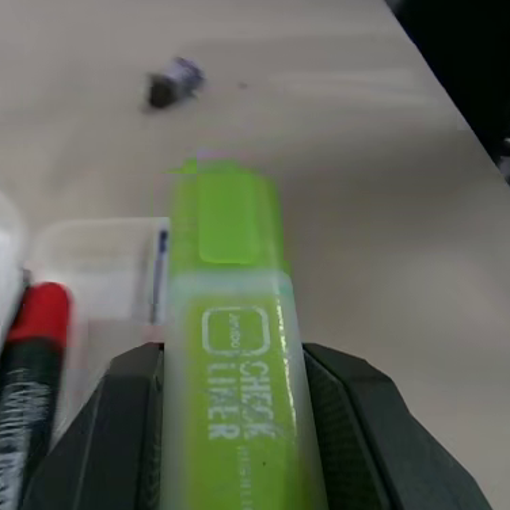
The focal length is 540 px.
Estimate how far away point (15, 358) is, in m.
0.152
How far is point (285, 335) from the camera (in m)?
0.087
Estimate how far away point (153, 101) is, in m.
0.290
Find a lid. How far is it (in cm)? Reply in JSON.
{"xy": [225, 223], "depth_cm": 10.6}
